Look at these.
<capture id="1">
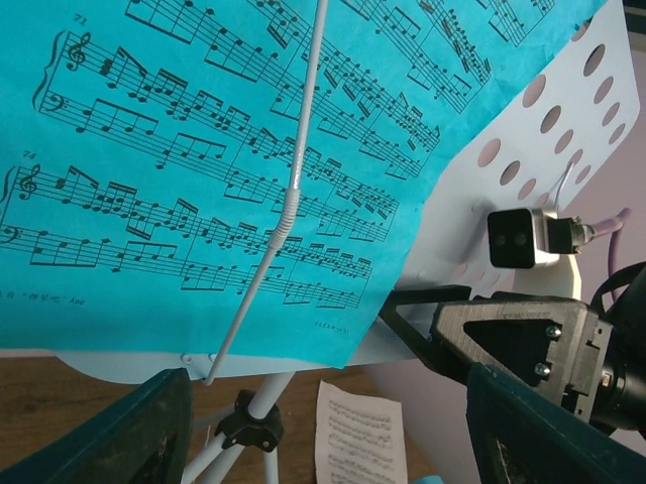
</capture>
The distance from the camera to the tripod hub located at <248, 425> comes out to 0.36 m.
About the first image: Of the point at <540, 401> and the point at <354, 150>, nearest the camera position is the point at <540, 401>.
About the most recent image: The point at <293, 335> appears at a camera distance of 0.21 m.
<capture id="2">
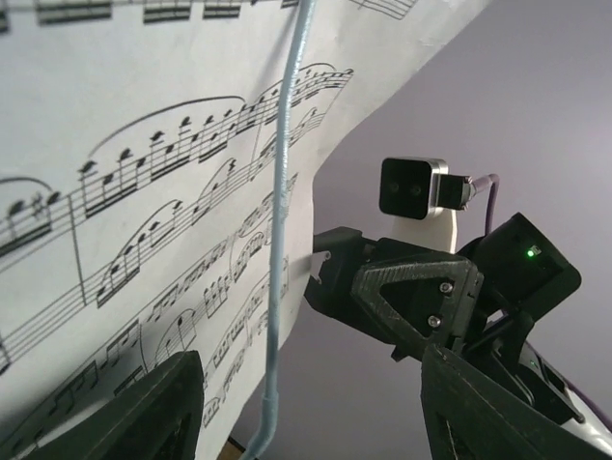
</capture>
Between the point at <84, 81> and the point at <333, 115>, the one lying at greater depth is the point at <333, 115>.
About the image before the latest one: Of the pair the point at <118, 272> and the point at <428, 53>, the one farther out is the point at <428, 53>.
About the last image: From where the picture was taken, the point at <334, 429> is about 0.69 m away.
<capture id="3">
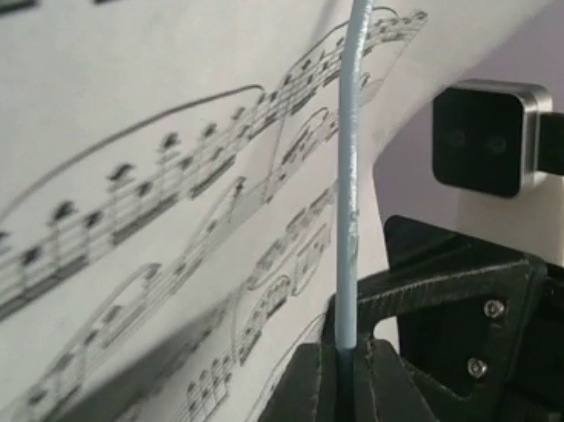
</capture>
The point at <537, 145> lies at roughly 0.22 m from the camera.
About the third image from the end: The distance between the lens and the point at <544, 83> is 0.24 m.
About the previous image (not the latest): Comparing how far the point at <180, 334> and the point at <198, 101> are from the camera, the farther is the point at <180, 334>.
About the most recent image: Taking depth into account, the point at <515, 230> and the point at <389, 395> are 0.18 m apart.
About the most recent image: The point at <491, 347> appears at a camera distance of 0.20 m.
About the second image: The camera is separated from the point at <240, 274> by 0.14 m.
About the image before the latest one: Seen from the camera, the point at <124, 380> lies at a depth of 0.09 m.
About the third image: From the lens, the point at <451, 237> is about 0.23 m away.
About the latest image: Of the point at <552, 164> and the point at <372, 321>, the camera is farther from the point at <552, 164>.
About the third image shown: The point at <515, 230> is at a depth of 0.23 m.
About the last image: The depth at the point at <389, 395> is 0.07 m.
